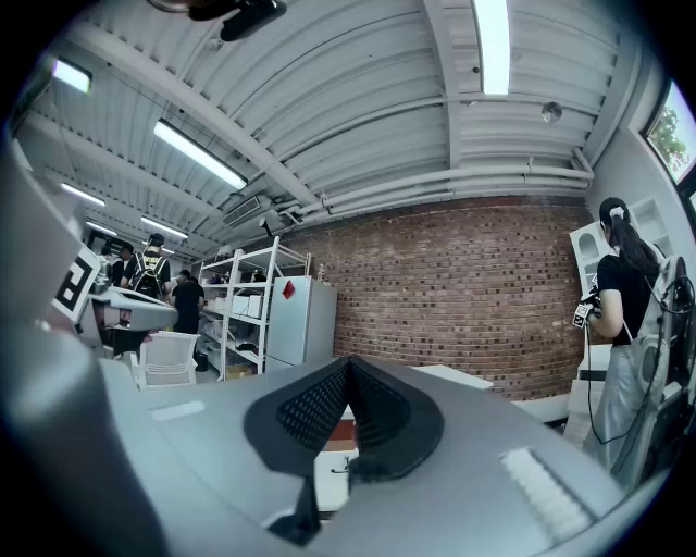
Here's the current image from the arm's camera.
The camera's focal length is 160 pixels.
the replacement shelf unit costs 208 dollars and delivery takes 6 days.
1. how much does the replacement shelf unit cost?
the replacement shelf unit costs 208 dollars.
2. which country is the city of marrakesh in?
it's in morocco
3. Which is farther out, the surface at column 270, row 292 or the brick wall at column 457, row 294?
surface at column 270, row 292
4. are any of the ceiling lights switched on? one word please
yes
5. Range to the surface at column 211, row 198, in feet? Number only.
7.3
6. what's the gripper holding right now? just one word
nothing
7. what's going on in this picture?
a gripper with black textured fingers is in the foreground of a workshop-like room, with a few people standing around, white shelves and a brick wall behind.
